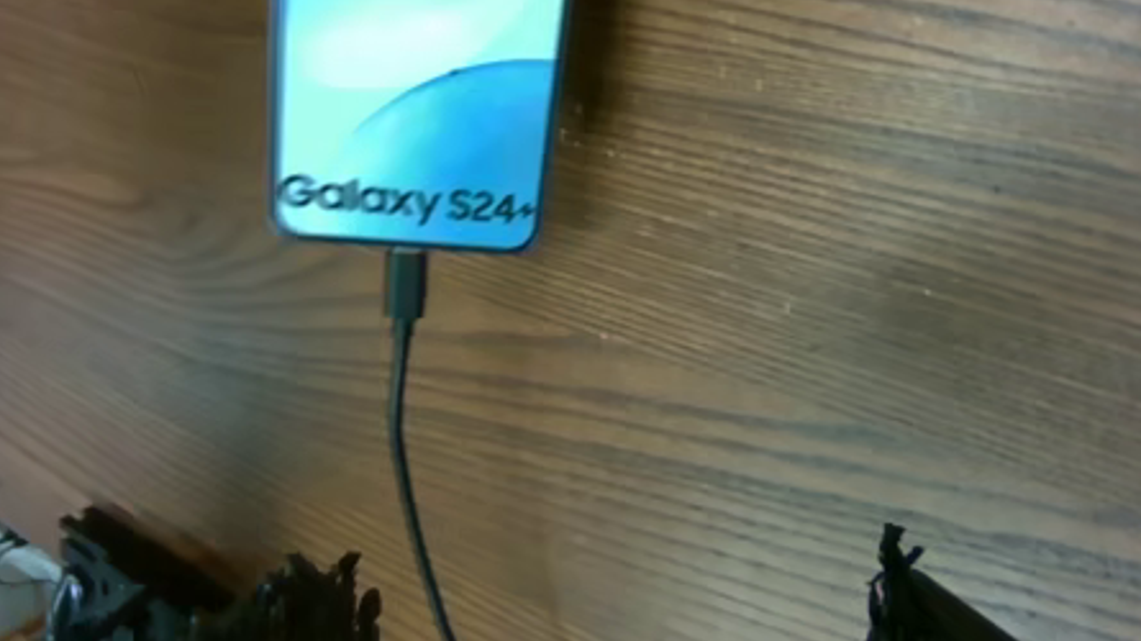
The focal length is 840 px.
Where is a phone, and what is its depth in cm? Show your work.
Location: (416, 26)
Edge pixels: (273, 34), (563, 50)
Size in pixels = sqrt((563 - 273)^2 + (50 - 34)^2) = 290 px
Actual size ≈ 7.3 cm
Distance = focal length * actual size / size in pixels = 840 * 7.3 / 290 = 21.1 cm
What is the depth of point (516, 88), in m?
0.217
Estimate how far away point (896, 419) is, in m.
0.255
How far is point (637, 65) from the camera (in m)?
0.274
